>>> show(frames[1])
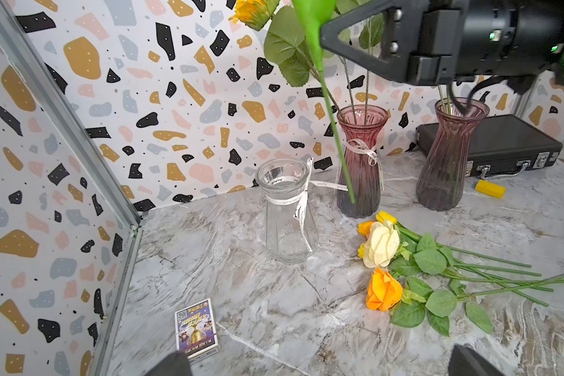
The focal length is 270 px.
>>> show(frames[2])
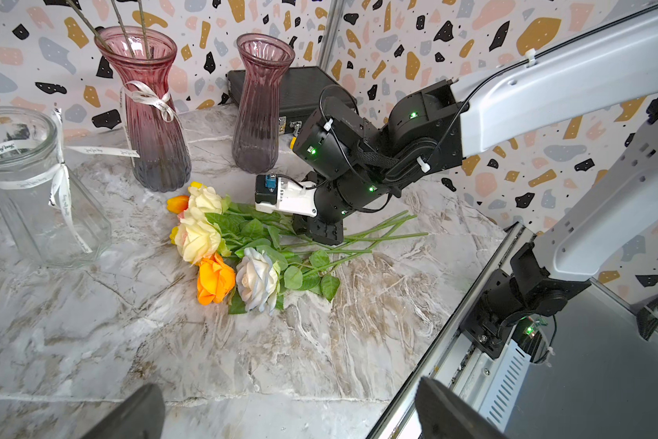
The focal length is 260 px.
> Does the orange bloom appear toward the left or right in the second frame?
Left
